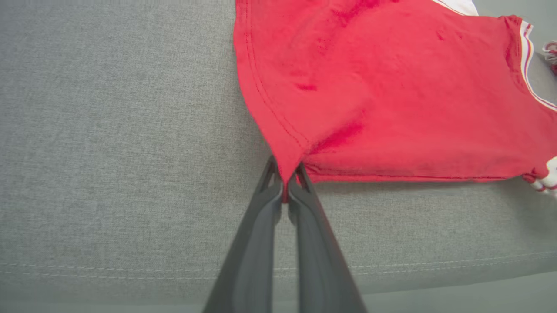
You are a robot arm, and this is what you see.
**Question:** The spot at pixel x=45, y=220 and the spot at pixel x=434, y=71: which is further from the camera? Reply in plain English.
**Answer:** Of the spot at pixel x=45, y=220 and the spot at pixel x=434, y=71, the more remote from the camera is the spot at pixel x=434, y=71.

**Question:** Length of the straight line joining the spot at pixel x=222, y=149 and the spot at pixel x=154, y=271, in centimetres? Reply in plain English.
**Answer:** In the real scene, the spot at pixel x=222, y=149 and the spot at pixel x=154, y=271 are separated by 9.8 cm, point to point.

**Question:** What's the spatial distance between the spot at pixel x=434, y=71 and the spot at pixel x=82, y=294, in centimetres? Reply in plain English.
**Answer:** Between the spot at pixel x=434, y=71 and the spot at pixel x=82, y=294, the distance is 39.3 cm.

**Question:** What's the straight distance from the spot at pixel x=58, y=164 over to the spot at pixel x=45, y=220, in centimetres? Reply in plain English.
**Answer:** Straight-line distance, the spot at pixel x=58, y=164 to the spot at pixel x=45, y=220: 3.9 cm.

**Question:** Estimate the camera's range to the spot at pixel x=222, y=149. I need it in centimetres. Reply in plain English.
**Answer:** The camera is separated from the spot at pixel x=222, y=149 by 17.1 cm.

**Question:** From the camera, how far is the spot at pixel x=82, y=294, in centimetres? Reply in plain English.
**Answer:** The distance between the lens and the spot at pixel x=82, y=294 is 13.6 cm.

**Question:** How far away from the viewer does the spot at pixel x=154, y=271 sit, in centimetres? Reply in plain English.
**Answer:** Looking through the camera, the spot at pixel x=154, y=271 is about 14.6 cm away.

**Question:** Tell me the distance from the camera to the spot at pixel x=58, y=164. I need it in centimetres. Reply in plain English.
**Answer:** From the viewpoint of this photo, the spot at pixel x=58, y=164 is 14.5 cm away.

